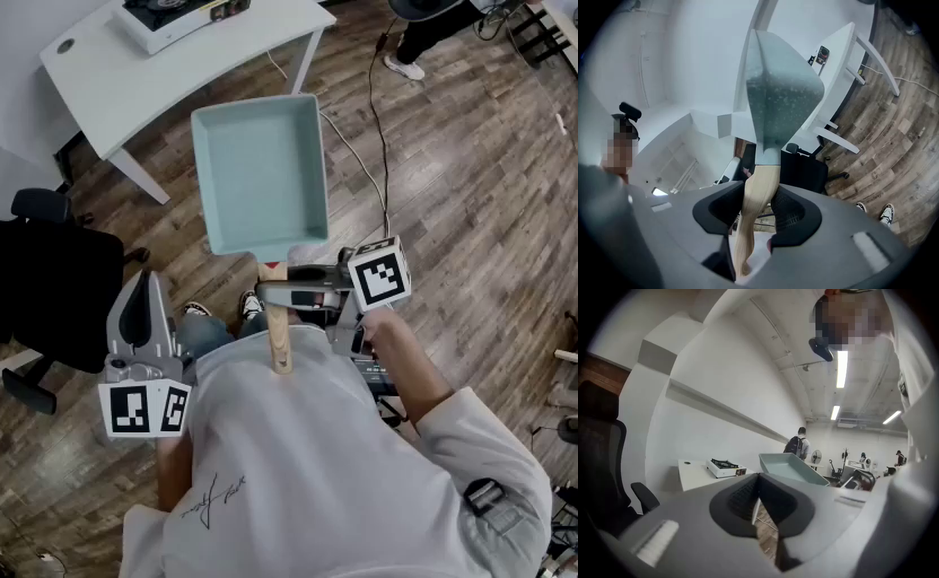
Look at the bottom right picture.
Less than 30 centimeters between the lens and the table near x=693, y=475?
no
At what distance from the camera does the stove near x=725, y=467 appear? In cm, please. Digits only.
68.0
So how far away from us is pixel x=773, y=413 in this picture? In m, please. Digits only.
1.826
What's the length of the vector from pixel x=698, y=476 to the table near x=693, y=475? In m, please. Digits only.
0.039
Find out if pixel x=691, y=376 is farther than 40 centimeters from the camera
yes
